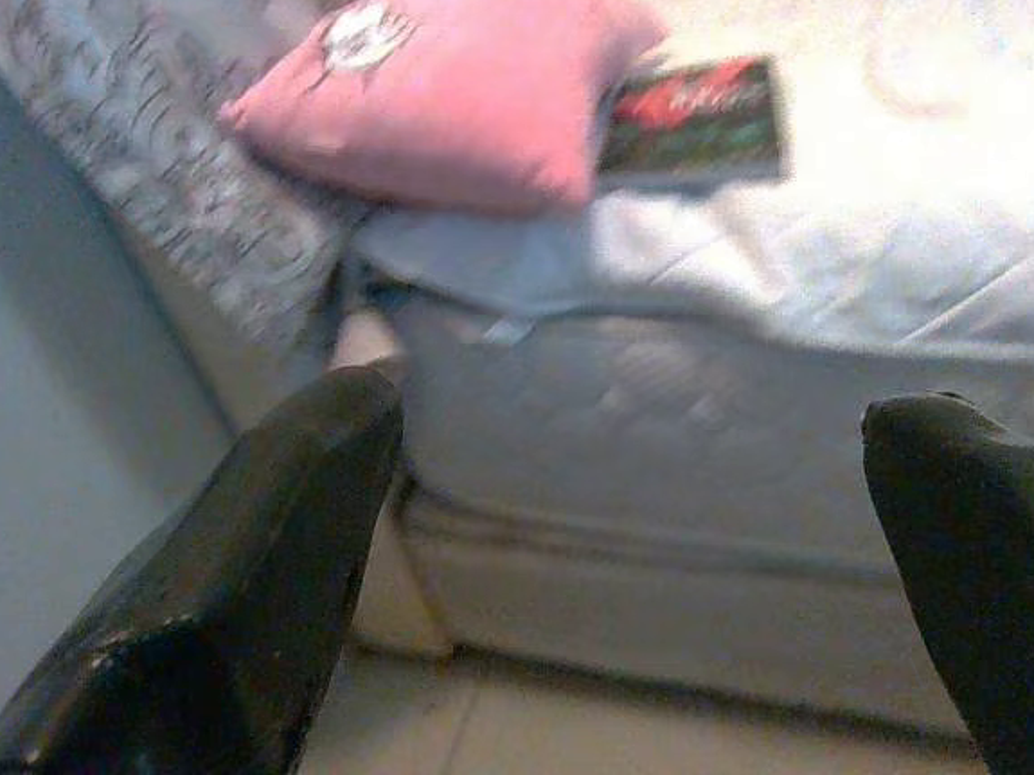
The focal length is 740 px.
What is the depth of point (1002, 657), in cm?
7.1
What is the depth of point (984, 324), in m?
0.461
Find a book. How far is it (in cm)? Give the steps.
Position in the image: (696, 117)
Endpoints: (603, 143), (779, 114)
Size in the image = √((779 − 603)² + (143 − 114)²) = 178 px
True size ≈ 14.0 cm
Depth = focal length × true size ÷ size in the image = 740 × 14.0 ÷ 178 = 58.2 cm
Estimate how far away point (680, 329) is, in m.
0.529
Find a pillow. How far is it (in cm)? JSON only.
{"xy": [461, 83], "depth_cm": 50.5}
